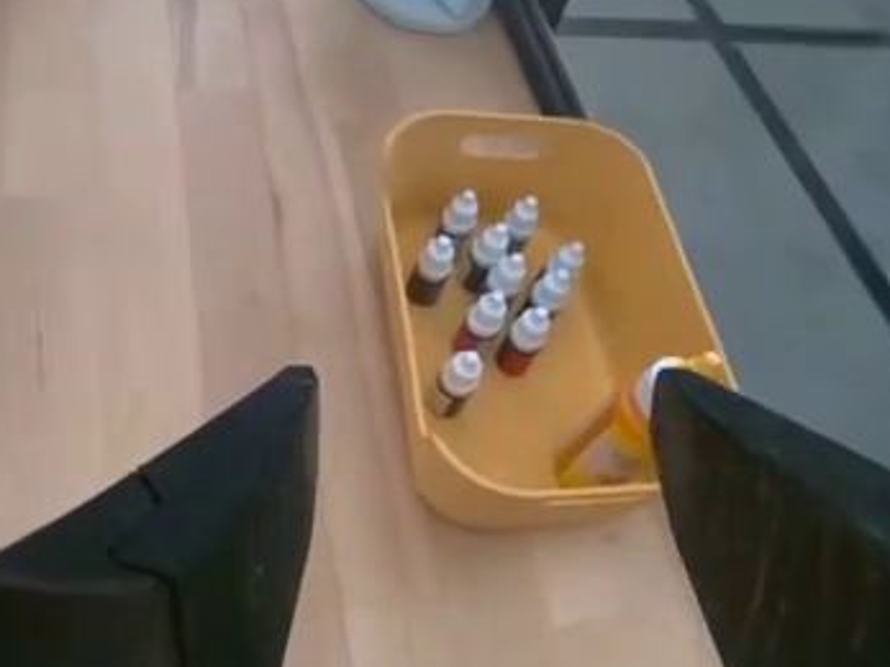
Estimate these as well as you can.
Q: Fingertips: closer than 0.7 m to the small round bottle at <432, 268>?
A: yes
Q: Am I to the right of the yellow plastic bin at <632, 321>, meaning I should slide left?
A: no
Q: If the end effector travels 0.58 m straight along where it's pointed, does it stop short of the yellow plastic bin at <632, 321>?
A: no
